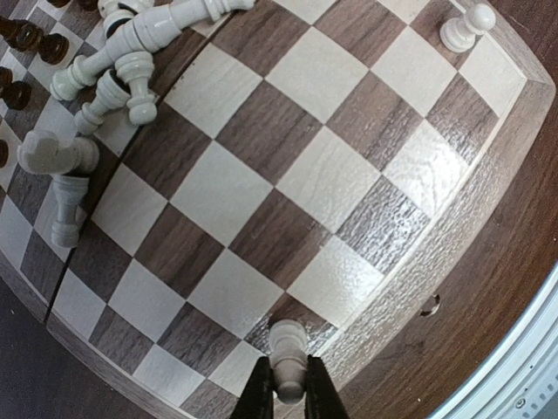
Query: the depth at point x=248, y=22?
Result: Estimated at 10.0 cm.
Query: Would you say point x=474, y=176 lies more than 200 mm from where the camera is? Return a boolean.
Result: False
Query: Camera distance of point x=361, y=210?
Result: 11.3 cm from the camera.
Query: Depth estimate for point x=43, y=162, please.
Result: Roughly 7.7 cm.
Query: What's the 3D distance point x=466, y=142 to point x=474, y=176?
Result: Around 1.5 cm.
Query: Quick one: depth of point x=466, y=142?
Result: Maybe 10.9 cm.
